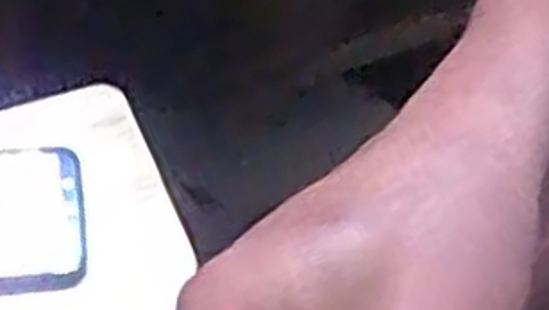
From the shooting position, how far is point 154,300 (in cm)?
60.2

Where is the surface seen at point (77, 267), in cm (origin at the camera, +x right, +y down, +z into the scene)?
(-10.4, 6.0, 61.6)

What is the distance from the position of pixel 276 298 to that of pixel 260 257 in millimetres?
13

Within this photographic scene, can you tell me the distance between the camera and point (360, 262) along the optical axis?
28.0 cm

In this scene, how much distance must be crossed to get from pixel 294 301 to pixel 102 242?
1.182 ft

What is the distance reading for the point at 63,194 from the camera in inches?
24.89

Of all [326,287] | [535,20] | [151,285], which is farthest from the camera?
[151,285]

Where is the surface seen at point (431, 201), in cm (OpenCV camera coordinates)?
(3.8, 1.1, 28.6)

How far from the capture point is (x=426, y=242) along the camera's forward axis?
0.924 feet

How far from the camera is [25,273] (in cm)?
61.3

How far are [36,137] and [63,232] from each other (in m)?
0.060

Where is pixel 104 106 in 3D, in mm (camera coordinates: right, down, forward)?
(-96, -27, 660)

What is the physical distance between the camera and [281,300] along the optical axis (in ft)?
0.911

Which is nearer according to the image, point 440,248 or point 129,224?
point 440,248

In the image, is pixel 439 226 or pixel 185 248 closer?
pixel 439 226

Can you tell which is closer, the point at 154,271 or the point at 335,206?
the point at 335,206

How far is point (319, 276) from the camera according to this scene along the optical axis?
0.279m

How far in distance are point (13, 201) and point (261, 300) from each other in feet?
1.239

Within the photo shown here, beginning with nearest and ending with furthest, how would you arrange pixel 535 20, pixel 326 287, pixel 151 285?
pixel 326 287 < pixel 535 20 < pixel 151 285

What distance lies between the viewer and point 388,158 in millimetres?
299

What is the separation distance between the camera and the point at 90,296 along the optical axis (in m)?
0.608
